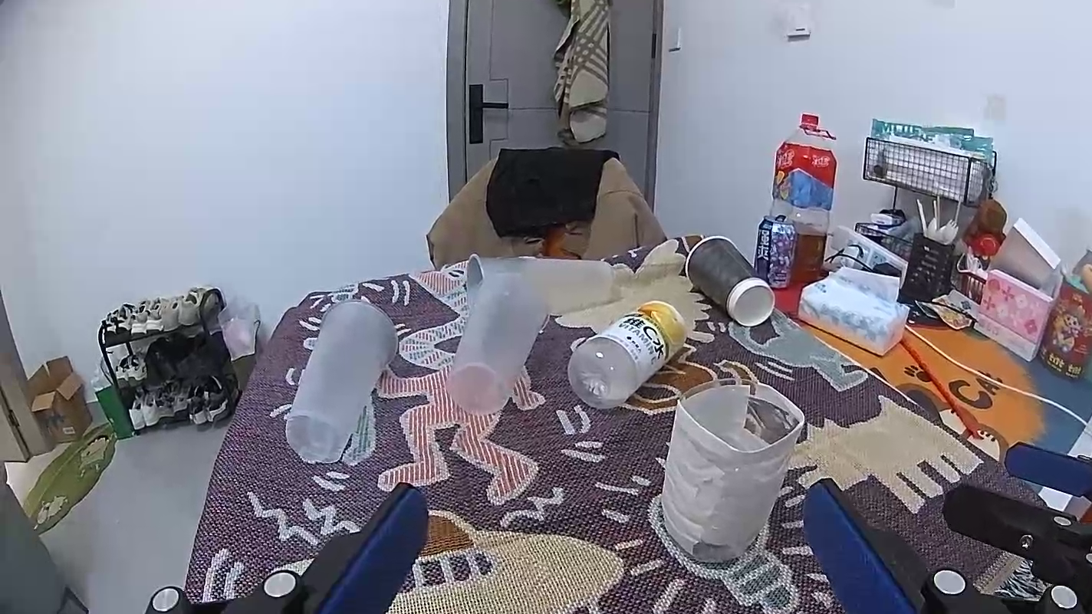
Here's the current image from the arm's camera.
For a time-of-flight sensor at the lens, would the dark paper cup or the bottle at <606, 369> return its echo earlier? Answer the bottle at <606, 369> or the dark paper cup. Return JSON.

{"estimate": "the bottle"}

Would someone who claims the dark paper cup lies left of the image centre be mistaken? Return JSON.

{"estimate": "yes"}

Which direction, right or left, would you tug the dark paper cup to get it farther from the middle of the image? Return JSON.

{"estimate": "right"}

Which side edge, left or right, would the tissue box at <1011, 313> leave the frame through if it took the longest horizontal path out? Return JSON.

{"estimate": "left"}

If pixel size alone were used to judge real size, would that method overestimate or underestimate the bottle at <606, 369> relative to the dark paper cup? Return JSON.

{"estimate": "overestimate"}

